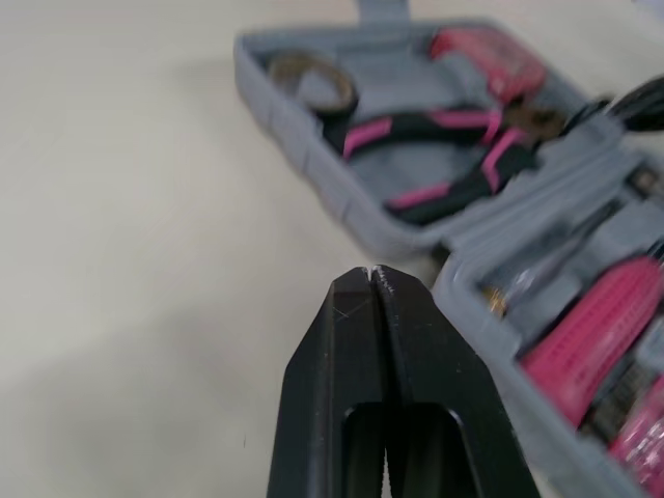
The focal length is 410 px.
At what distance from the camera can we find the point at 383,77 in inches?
8.22

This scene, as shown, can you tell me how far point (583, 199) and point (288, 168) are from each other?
0.133m

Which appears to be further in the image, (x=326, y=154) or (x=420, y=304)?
(x=326, y=154)

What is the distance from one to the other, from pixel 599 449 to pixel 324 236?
0.105 meters

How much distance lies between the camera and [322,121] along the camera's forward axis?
171mm

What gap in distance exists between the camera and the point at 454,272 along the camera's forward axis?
0.134 m

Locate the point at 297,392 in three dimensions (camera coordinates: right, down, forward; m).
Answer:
(-0.005, 0.021, 0.060)

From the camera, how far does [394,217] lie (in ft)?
0.472

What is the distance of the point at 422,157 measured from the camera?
18.0cm

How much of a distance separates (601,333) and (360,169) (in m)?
0.104

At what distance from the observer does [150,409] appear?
10.2 centimetres

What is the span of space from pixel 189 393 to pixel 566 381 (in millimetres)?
109

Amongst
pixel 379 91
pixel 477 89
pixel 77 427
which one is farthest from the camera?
pixel 477 89

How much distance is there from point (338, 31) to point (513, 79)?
0.103 m

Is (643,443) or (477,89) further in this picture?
(477,89)

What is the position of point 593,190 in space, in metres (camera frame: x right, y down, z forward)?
(0.121, -0.027, 0.190)

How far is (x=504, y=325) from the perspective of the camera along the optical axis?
0.127m

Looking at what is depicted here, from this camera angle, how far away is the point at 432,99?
0.684ft

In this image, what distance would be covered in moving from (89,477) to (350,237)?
0.339 feet

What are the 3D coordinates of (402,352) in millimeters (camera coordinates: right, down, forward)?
(10, 16, 62)

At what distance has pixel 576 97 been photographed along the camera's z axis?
246 mm

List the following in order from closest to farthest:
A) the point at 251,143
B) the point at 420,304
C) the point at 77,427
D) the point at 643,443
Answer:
the point at 420,304
the point at 77,427
the point at 643,443
the point at 251,143

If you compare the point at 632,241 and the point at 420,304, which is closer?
the point at 420,304
